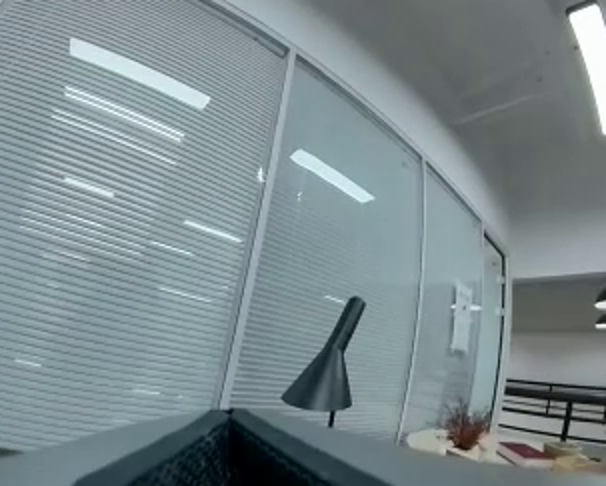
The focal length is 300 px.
The distance from the camera to pixel (291,301) comes out to one hundred ten centimetres.
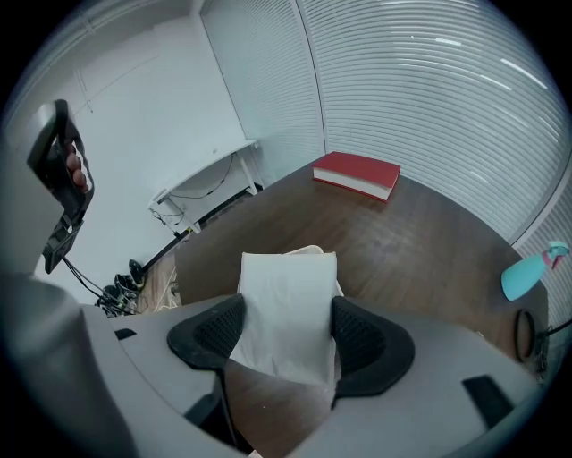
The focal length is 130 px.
The distance from the camera to pixel (286,318) comes out to eight centimetres.
